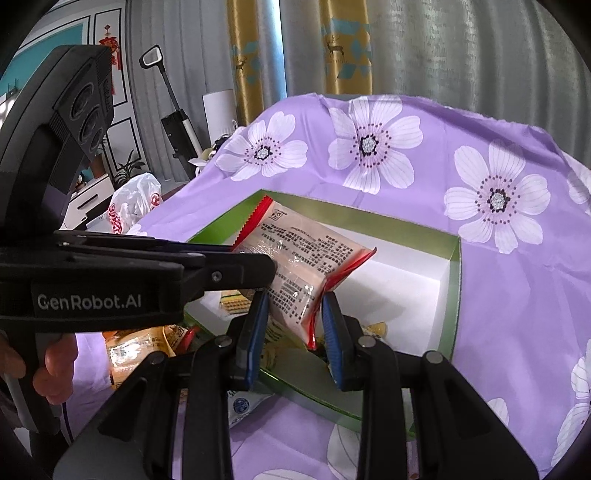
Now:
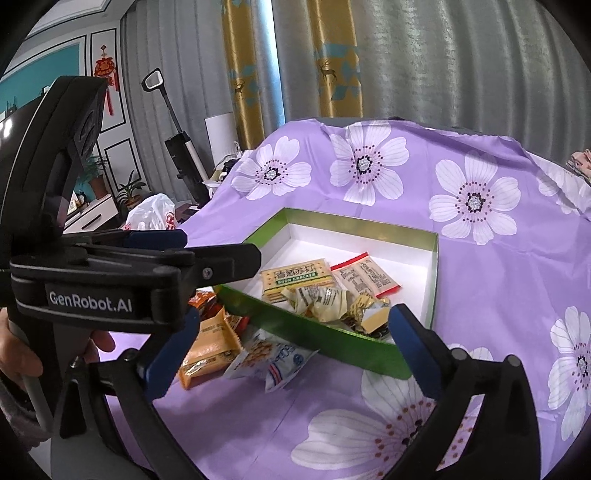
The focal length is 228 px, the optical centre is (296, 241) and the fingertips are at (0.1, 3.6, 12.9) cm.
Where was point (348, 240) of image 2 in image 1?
[341, 236]
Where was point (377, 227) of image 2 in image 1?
[379, 221]
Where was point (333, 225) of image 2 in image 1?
[325, 215]
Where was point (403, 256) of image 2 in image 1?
[408, 261]
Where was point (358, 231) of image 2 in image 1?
[355, 225]
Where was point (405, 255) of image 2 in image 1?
[410, 260]
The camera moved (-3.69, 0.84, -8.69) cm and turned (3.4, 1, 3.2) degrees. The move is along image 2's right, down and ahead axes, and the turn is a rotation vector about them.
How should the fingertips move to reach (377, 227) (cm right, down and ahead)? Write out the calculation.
In image 1: (379, 221)
Lens distortion: small
Without the rotation = (379, 221) rotated by (-3.4, -1, -3.2) degrees = (373, 230)
Parallax in x = 373 - 377 = -4 px, too small to triangulate
Depth by eye ≈ 33.3 cm
Right of the camera ≈ 12.4 cm
Down from the camera ≈ -2.1 cm
Offset = (right, down, depth) - fingertips = (12.4, -2.1, 33.3) - (0.1, 3.6, 12.9) = (12.3, -5.7, 20.4) cm
If I closed now, would that point be between the fingertips? no
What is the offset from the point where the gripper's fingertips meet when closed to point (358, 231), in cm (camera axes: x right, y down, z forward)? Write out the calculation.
In image 1: (355, 225)
Lens distortion: too large to triangulate
Depth by eye ≈ 35.6 cm
Right of the camera ≈ 9.9 cm
Down from the camera ≈ -1.6 cm
Offset = (right, down, depth) - fingertips = (9.9, -1.6, 35.6) - (0.1, 3.6, 12.9) = (9.8, -5.2, 22.7) cm
If I closed now, would that point be between the fingertips? no
